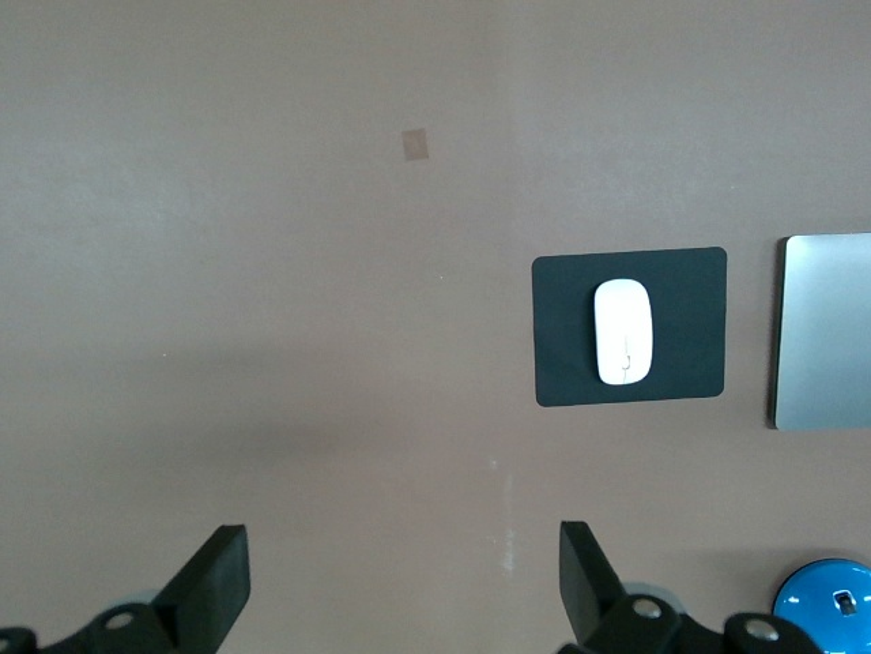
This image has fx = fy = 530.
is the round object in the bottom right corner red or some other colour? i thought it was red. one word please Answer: blue
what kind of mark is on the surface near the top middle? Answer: a small tan square
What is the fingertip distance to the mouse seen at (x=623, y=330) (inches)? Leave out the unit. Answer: 17.2
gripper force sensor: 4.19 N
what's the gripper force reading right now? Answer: the gripper force sensor reads 4.19 N.
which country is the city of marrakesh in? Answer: marrakesh is in morocco.
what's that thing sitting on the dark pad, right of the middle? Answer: it's a white computer mouse.
